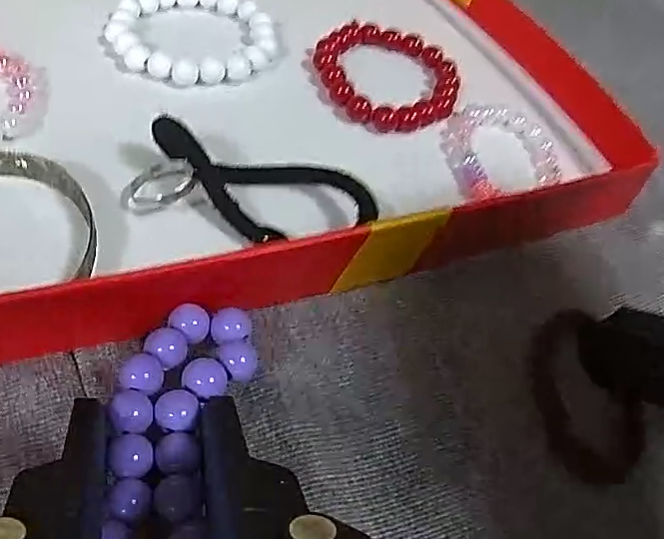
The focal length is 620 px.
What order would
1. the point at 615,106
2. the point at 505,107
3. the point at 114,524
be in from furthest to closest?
the point at 505,107
the point at 615,106
the point at 114,524

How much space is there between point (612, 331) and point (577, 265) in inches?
1.67

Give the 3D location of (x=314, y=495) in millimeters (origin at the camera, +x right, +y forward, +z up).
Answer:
(-2, 133, -51)

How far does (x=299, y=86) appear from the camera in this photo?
0.718 feet

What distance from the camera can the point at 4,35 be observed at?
0.667ft

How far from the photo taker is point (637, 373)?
0.159 meters

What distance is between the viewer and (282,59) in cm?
22.8

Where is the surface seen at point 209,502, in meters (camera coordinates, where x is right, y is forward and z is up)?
(-0.019, 0.095, -0.039)

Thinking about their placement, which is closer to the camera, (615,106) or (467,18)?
(615,106)

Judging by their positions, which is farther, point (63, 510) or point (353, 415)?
point (353, 415)

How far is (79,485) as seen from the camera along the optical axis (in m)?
0.082

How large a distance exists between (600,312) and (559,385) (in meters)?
0.039

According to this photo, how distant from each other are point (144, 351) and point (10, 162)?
79 millimetres

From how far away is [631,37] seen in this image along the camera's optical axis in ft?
1.283

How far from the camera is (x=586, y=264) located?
208 millimetres

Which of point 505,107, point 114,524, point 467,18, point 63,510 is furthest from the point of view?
point 467,18

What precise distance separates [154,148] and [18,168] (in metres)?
0.043

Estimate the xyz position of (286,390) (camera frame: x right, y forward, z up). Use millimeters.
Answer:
(-11, 148, -29)

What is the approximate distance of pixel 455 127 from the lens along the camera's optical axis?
224 millimetres

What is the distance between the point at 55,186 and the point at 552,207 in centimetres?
15.5

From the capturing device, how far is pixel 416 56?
0.248 meters

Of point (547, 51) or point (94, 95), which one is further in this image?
point (547, 51)

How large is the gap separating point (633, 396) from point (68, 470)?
16.8 centimetres
